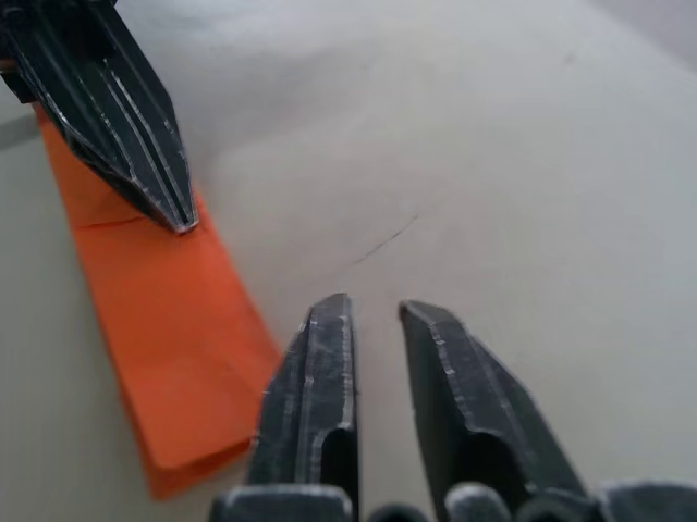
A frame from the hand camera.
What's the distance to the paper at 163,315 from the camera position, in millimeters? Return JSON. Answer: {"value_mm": 111}
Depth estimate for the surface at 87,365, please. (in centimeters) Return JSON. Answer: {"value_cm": 10.7}
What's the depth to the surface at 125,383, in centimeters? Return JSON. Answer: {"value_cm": 9.9}
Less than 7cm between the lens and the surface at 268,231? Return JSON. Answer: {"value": false}
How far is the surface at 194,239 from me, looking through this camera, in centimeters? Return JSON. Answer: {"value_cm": 12.8}
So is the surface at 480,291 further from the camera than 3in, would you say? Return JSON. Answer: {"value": true}
